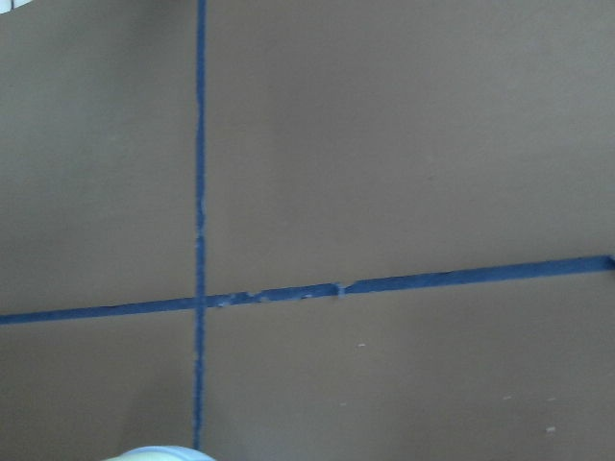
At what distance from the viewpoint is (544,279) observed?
0.293 meters

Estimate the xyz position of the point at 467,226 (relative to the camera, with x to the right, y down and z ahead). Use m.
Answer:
(0.113, -0.002, 0.318)

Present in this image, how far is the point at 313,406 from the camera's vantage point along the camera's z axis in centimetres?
33.3

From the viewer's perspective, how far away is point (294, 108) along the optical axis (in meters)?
0.390

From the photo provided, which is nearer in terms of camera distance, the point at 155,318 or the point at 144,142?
the point at 155,318

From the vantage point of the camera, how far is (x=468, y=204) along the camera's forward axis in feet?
1.051

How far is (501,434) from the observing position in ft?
0.936

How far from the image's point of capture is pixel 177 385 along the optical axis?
1.247 ft

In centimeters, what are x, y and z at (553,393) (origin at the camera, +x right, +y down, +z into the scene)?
(15.4, 10.3, 27.9)

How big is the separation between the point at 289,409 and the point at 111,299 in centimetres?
20.5

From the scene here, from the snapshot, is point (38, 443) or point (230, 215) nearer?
point (230, 215)

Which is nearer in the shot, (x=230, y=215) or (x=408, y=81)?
(x=408, y=81)

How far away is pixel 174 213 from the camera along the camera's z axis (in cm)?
41.6

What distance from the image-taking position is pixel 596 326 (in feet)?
0.910

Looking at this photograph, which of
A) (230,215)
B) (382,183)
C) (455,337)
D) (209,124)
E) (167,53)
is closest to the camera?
(455,337)

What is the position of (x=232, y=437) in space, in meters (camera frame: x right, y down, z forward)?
(-0.061, 0.166, 0.353)

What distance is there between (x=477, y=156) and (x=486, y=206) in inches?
1.51

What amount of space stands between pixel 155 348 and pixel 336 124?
25.2 centimetres

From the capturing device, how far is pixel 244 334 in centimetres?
36.6

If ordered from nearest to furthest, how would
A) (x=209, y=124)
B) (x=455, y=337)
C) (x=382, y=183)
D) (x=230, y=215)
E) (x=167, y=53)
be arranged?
(x=455, y=337), (x=382, y=183), (x=230, y=215), (x=209, y=124), (x=167, y=53)

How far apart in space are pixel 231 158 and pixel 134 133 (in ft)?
0.405

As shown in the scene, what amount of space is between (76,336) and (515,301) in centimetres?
39.2

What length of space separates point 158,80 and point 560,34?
0.363 meters
